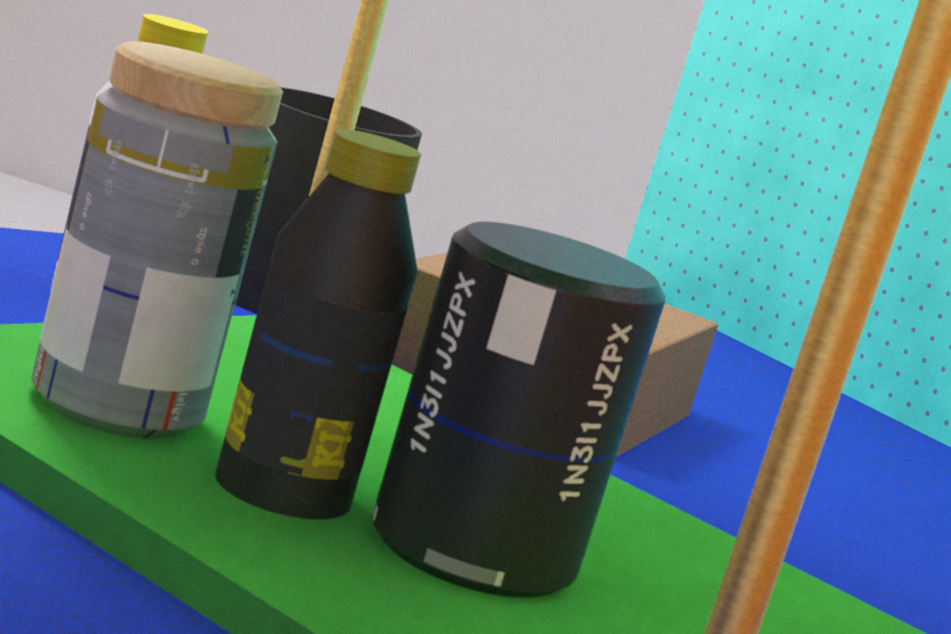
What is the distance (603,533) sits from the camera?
67.7cm

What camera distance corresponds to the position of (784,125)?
3.763 feet

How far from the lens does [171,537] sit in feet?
1.832

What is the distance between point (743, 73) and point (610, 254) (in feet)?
1.928

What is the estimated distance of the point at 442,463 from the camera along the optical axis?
1.898ft

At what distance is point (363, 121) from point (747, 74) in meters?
0.327

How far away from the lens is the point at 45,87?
4412 millimetres

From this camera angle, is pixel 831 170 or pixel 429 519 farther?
pixel 831 170

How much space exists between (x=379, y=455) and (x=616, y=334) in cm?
15.6

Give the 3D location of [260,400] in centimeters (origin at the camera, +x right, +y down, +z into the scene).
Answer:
(-7.2, 2.8, 59.8)

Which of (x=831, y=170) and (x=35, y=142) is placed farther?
(x=35, y=142)

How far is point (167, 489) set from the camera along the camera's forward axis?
595 mm

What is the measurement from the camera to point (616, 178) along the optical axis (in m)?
4.204

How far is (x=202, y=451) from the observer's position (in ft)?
2.100

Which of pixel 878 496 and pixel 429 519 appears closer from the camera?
pixel 429 519

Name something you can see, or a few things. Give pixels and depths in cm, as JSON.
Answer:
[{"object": "jar", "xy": [157, 241], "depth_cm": 60.8}, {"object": "can", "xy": [516, 409], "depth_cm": 56.8}]

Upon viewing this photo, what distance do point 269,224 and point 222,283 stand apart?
0.263 metres

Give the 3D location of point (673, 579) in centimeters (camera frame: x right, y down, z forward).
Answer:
(7.2, 9.5, 65.0)
